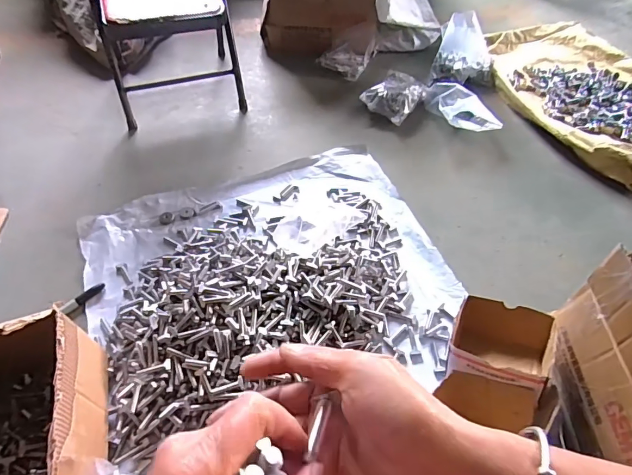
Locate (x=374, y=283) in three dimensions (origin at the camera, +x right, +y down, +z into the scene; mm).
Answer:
(115, 90, 819)

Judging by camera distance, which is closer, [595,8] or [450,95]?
[450,95]

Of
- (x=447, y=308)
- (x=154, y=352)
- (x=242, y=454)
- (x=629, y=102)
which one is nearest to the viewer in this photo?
(x=242, y=454)

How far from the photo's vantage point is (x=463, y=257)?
898 millimetres

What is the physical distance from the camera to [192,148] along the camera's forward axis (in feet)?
3.584

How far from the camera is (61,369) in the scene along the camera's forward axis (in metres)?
0.558

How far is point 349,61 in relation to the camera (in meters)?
1.323

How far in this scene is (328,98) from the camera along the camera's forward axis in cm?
124.1

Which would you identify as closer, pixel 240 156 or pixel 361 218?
pixel 361 218

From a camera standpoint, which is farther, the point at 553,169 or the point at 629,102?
the point at 629,102

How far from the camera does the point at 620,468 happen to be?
19.5 centimetres

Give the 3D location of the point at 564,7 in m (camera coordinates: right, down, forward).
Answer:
(0.976, -0.901, 1.632)

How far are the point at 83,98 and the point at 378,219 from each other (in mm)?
917

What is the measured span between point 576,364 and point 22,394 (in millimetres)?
886

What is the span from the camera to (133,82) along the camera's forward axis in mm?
1286

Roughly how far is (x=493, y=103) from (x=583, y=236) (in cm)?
50.2

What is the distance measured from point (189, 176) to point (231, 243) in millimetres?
274

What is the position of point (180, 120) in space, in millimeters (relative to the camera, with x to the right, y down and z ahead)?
(-379, -327, 1161)

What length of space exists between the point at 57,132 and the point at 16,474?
2.800ft

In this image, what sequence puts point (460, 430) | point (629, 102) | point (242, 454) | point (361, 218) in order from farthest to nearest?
point (629, 102), point (361, 218), point (460, 430), point (242, 454)

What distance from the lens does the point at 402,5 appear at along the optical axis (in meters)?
1.242

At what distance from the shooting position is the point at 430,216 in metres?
0.972

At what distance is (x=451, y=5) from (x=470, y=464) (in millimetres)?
1910
